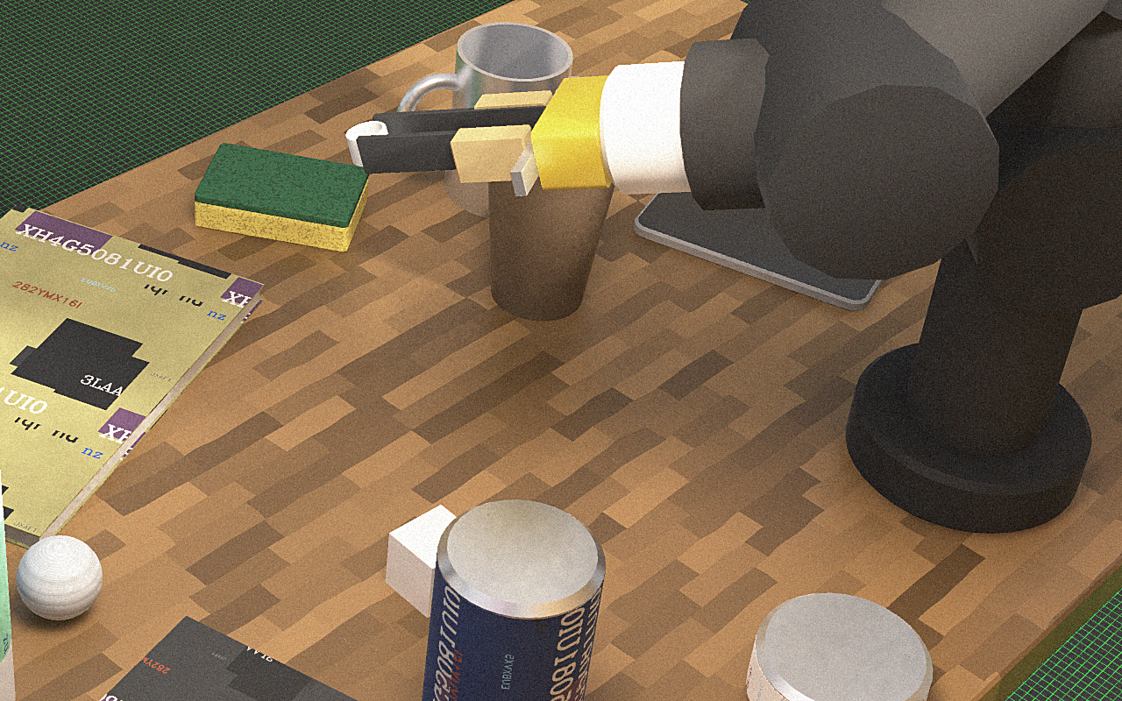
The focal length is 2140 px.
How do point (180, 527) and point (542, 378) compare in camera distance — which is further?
point (542, 378)

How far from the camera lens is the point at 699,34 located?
153.7cm

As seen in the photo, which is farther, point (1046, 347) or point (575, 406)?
point (575, 406)

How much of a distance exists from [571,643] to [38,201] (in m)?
1.916

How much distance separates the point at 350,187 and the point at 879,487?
1.221 ft

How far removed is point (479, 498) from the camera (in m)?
1.118

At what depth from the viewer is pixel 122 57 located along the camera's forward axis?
9.807 ft

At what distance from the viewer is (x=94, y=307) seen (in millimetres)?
1190

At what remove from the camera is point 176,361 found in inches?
45.69

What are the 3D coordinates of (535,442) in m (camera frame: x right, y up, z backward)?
(-0.014, -0.050, -1.158)

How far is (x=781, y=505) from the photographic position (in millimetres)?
1140

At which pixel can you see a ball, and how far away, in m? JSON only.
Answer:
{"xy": [59, 577], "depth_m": 0.992}

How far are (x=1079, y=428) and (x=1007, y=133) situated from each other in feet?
0.694

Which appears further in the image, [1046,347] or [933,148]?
[1046,347]

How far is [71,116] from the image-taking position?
9.368 ft

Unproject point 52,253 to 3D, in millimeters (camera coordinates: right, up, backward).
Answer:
(-292, 56, -1225)

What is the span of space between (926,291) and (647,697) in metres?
0.401

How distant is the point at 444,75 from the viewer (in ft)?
4.210
